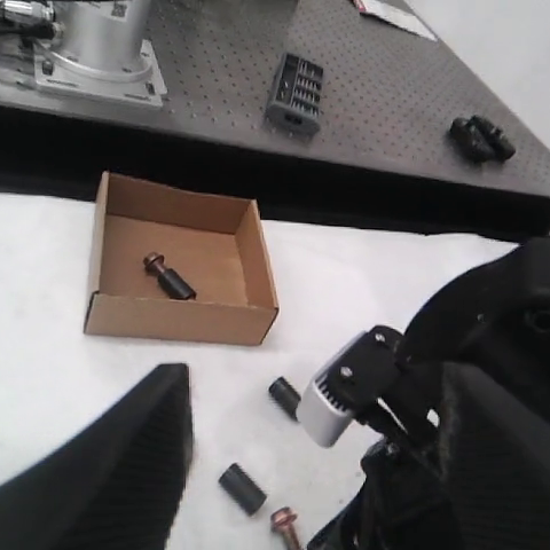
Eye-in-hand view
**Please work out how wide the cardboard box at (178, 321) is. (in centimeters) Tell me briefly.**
Side to side, the width of the cardboard box at (178, 321) is about 15.4 cm.

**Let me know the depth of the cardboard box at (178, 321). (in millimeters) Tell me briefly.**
The cardboard box at (178, 321) sits 467 mm from the camera.

